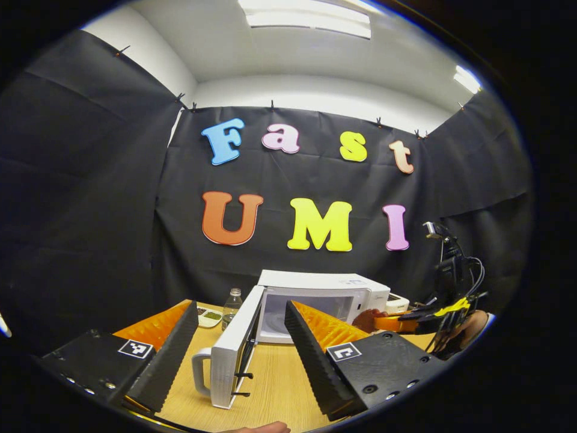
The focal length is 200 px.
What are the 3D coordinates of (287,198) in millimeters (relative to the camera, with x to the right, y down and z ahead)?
(-3, -106, 979)

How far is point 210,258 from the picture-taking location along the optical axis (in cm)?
83.7

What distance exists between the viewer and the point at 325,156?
1057mm

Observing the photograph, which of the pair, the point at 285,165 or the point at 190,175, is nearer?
the point at 190,175

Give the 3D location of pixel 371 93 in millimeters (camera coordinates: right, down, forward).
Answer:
(917, -1367, 1420)

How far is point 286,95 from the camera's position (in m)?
1.502

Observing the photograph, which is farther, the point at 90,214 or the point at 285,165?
the point at 285,165

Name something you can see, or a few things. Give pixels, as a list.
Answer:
- clear bottle (230, 305)
- door (235, 355)

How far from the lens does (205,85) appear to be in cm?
151.5

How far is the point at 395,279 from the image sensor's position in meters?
0.896

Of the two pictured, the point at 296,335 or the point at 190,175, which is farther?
the point at 190,175

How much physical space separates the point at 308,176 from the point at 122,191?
92.5 cm

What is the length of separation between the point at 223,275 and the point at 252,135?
889 millimetres

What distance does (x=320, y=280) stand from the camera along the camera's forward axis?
0.589 m

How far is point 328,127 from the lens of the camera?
110.3cm

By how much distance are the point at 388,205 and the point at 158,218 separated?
4.078 ft

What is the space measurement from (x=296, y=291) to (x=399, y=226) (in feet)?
2.683

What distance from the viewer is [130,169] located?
622mm
